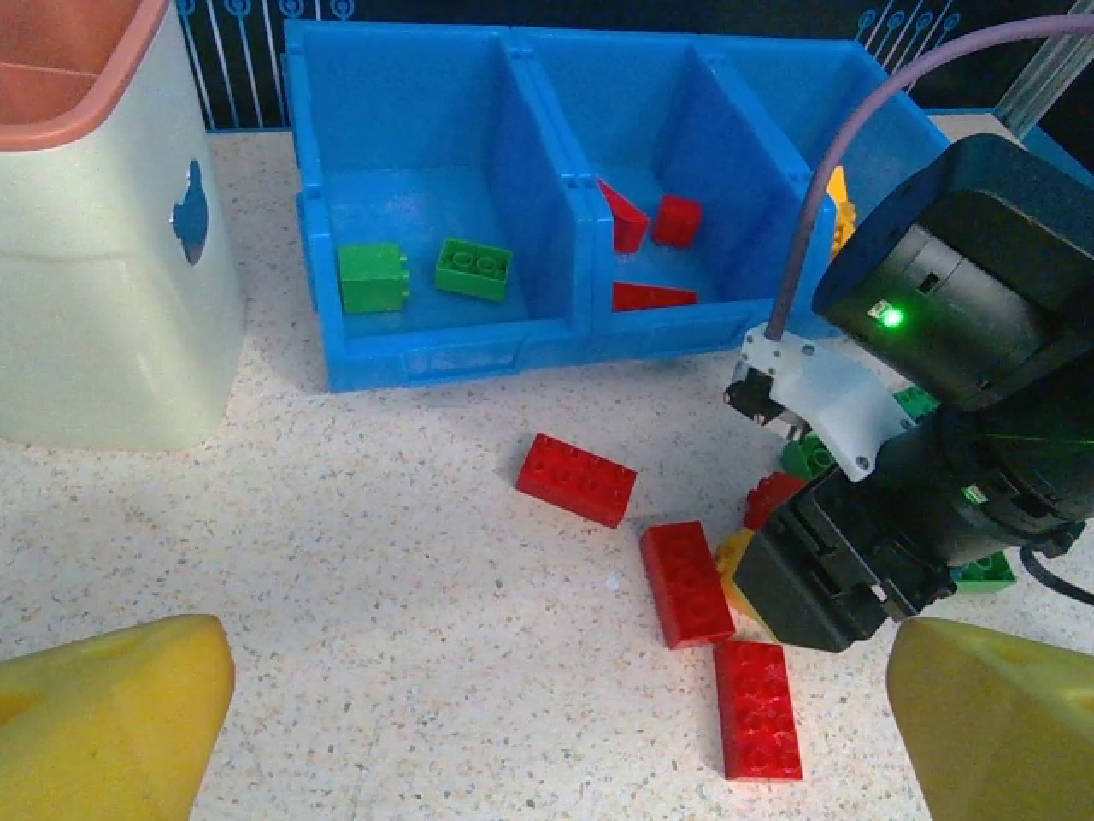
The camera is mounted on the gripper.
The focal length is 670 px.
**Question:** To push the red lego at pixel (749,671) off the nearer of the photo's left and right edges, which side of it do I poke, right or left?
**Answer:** Left.

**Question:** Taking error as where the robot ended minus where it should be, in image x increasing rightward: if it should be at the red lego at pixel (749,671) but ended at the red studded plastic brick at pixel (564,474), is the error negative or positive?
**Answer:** Negative.

